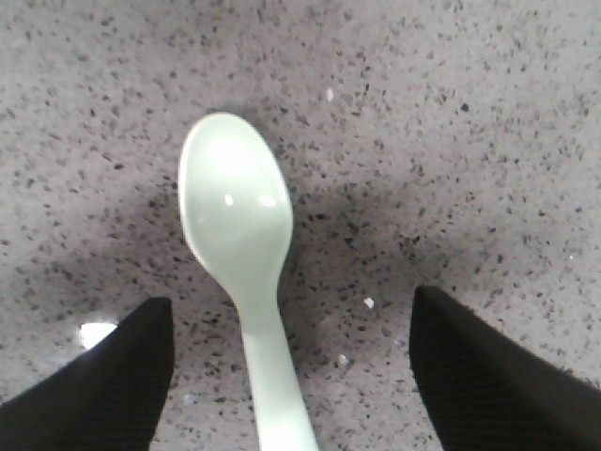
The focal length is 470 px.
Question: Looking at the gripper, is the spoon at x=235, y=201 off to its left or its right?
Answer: Left.

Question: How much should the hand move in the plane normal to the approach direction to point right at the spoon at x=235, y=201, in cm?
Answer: Left 2 cm / up 2 cm.

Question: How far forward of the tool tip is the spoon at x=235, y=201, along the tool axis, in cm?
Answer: About 3 cm.

